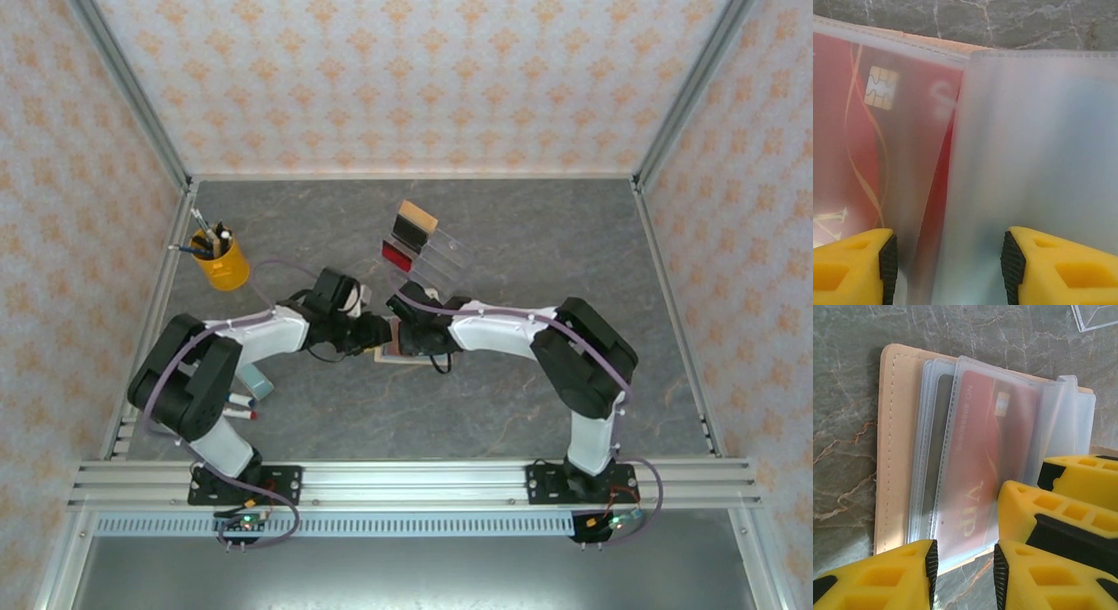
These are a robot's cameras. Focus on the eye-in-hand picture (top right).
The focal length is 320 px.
In the wrist view, how should the gripper be shifted to sit in line with the red card @ <840, 130>? A rough figure will do. Answer in a sentence.
Jog 3 cm left and 3 cm up.
Range to the red card @ <840, 130>? A rough figure will do. Tell me briefly.
Close to 9 cm.
